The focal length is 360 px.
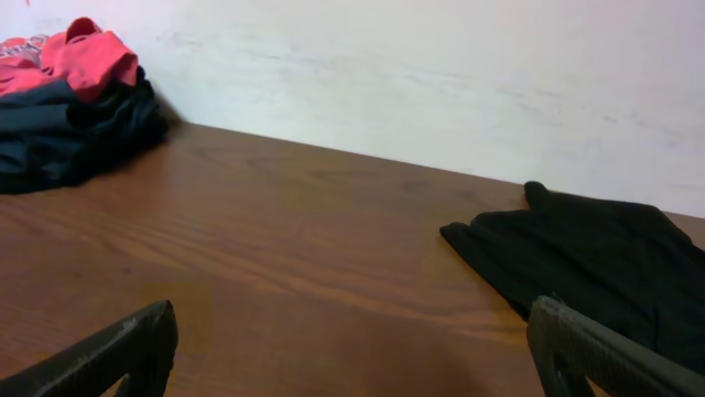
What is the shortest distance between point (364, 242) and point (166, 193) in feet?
0.847

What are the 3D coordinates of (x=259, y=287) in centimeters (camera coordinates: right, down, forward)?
(-8.4, 8.5, 33.5)

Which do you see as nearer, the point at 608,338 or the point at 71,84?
the point at 608,338

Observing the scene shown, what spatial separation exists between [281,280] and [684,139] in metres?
0.621

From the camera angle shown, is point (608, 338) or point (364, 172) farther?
point (364, 172)

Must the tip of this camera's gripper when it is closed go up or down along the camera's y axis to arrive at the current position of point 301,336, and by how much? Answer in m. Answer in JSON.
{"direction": "down", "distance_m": 0.080}

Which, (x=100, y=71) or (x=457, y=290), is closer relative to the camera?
(x=457, y=290)

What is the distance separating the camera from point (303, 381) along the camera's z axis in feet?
0.854

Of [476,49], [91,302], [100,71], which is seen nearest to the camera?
[91,302]

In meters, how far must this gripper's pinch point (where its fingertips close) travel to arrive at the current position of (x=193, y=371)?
0.217

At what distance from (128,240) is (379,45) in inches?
16.94

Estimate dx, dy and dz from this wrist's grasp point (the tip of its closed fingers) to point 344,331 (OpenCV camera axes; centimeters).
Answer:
(-0.4, 7.9, 20.8)

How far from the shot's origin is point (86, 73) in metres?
0.447

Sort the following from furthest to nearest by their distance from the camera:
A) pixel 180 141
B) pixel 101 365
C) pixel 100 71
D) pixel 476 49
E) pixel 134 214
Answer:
pixel 180 141
pixel 476 49
pixel 100 71
pixel 134 214
pixel 101 365

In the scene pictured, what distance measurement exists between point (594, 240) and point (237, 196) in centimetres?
46.2

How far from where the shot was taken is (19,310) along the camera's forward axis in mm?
282

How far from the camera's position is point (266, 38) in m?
0.573

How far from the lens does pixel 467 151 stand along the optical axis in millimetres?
600

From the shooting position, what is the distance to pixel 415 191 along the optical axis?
540 mm

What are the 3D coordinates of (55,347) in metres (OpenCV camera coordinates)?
(-0.215, 0.110, 0.259)

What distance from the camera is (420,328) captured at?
31.6 cm

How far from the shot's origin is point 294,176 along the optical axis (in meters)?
0.533

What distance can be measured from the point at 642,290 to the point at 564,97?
298mm

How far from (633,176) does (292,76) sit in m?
0.578

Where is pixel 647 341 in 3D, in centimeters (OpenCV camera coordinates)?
(25.9, 12.5, 30.7)

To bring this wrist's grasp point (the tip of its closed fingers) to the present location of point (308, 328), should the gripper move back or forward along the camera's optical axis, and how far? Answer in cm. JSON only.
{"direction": "forward", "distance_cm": 20.7}

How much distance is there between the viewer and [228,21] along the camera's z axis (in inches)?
22.49
